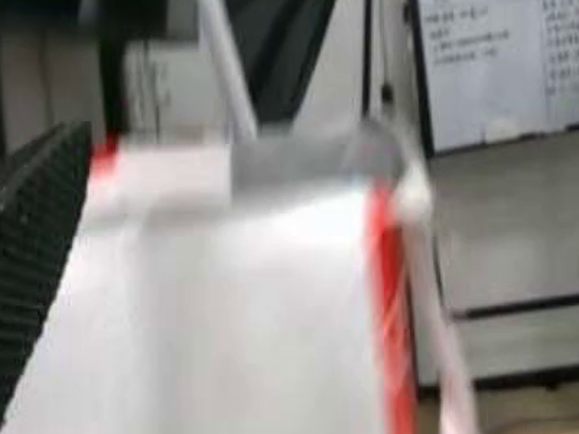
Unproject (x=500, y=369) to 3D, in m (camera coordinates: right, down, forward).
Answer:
(0.850, 0.458, 2.869)

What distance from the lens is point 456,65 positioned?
2.427 metres

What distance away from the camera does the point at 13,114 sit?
994mm

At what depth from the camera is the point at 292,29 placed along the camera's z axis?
1321mm

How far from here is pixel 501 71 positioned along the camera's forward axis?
7.926ft

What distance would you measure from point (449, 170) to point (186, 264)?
259.7 centimetres

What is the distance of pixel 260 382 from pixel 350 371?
32mm

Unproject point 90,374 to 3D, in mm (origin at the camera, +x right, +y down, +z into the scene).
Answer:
(-72, 42, 265)

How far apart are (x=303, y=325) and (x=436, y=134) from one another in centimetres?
229.2

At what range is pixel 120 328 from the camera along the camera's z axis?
26.4cm

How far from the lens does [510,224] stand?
9.093ft

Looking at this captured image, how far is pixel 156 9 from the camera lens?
4.279ft

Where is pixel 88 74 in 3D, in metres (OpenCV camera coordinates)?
(-0.357, -0.193, 1.253)

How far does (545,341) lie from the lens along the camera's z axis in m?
2.830

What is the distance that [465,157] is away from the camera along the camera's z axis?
2.745 metres

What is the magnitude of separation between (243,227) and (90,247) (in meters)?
0.060
